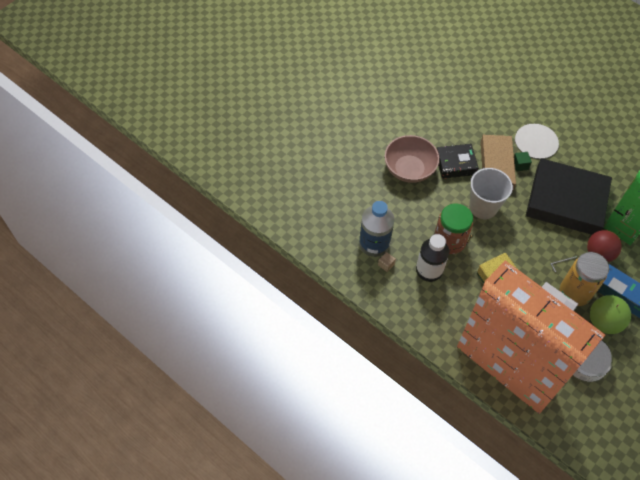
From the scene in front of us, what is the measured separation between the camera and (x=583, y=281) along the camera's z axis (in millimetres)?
1472

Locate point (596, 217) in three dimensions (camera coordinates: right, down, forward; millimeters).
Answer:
(580, -47, 1618)

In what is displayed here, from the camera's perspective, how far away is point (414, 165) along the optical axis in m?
1.720

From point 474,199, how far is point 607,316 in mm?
349

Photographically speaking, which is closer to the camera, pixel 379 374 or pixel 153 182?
pixel 379 374

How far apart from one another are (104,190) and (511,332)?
0.756 m

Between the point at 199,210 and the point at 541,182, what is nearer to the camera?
the point at 541,182

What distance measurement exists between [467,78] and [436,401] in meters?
0.988

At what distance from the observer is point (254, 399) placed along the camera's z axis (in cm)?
173.8

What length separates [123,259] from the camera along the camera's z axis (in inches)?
65.46

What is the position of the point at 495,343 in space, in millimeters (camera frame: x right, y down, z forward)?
(314, 185, 1382)

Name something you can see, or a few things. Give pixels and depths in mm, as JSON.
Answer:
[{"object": "ball", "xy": [605, 245], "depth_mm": 1556}]

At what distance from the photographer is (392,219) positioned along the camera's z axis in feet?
5.023

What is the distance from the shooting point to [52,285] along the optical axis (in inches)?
98.19

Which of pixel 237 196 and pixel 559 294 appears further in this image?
pixel 237 196

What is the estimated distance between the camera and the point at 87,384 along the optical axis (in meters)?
2.329

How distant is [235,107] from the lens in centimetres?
180.2

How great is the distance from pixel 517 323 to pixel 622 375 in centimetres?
34.8
